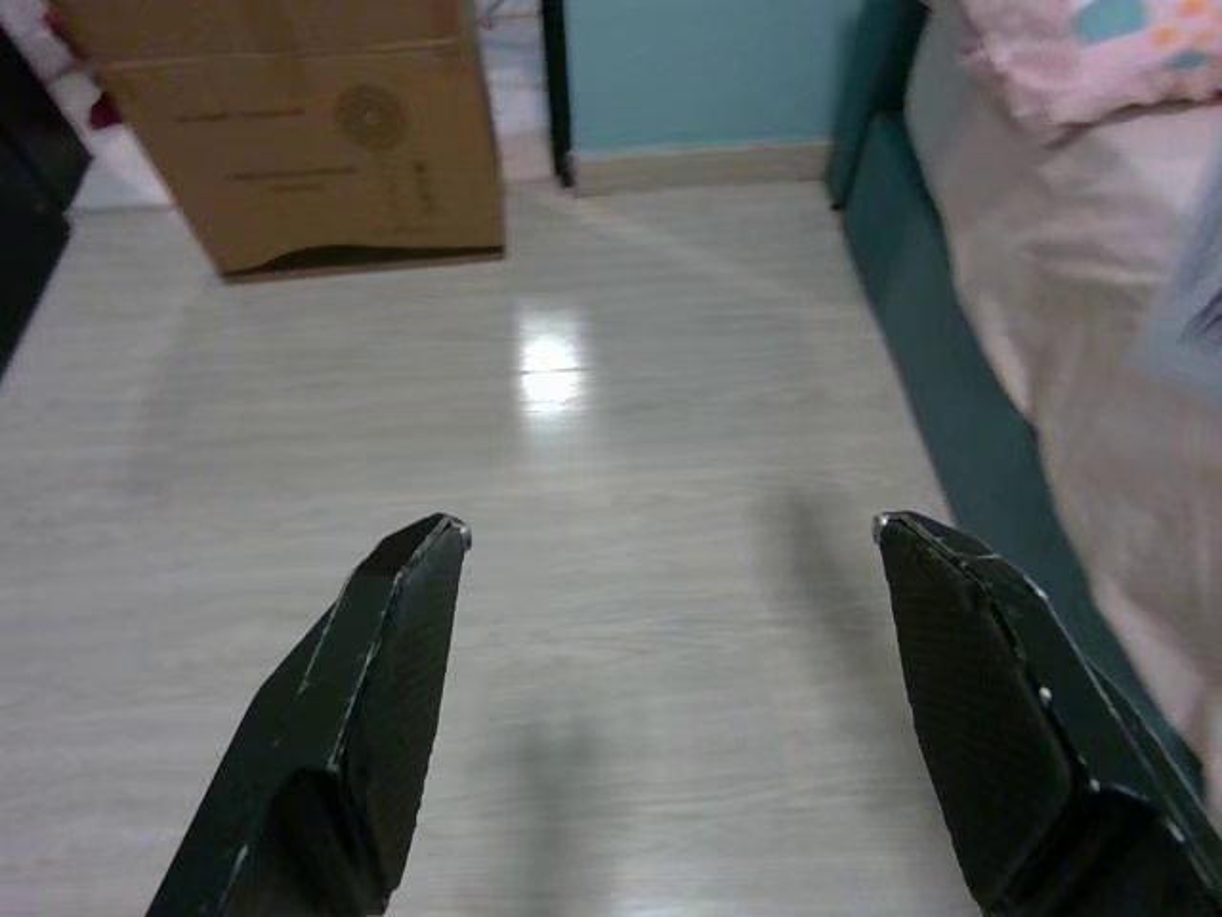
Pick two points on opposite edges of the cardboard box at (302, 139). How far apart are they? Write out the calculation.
True span ≈ 41.7 cm
Edge pixels: (140, 139), (493, 139)
Span in the image = 493 - 140 = 353 px
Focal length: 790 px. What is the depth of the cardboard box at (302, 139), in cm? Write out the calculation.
Distance = focal length · true span / span in the image = 790 · 41.7 / 353 = 93.3 cm
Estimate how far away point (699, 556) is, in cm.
90.2
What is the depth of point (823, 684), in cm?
83.0
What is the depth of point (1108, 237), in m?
0.626
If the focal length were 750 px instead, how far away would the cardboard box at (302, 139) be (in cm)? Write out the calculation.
Distance = focal length · true span / span in the image = 750 · 41.7 / 353 = 88.6 cm
